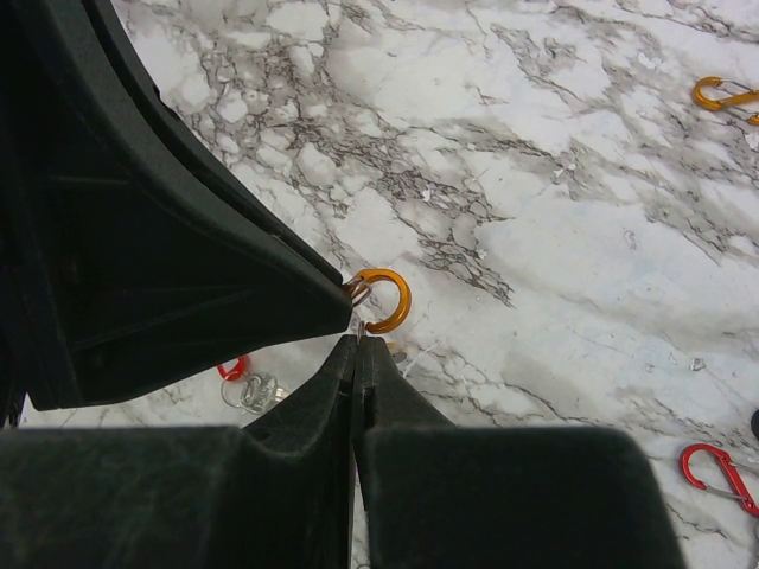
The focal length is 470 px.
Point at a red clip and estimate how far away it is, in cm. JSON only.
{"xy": [728, 465], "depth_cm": 22.9}
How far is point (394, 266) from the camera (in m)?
0.297
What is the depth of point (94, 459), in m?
0.033
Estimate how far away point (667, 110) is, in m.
0.304
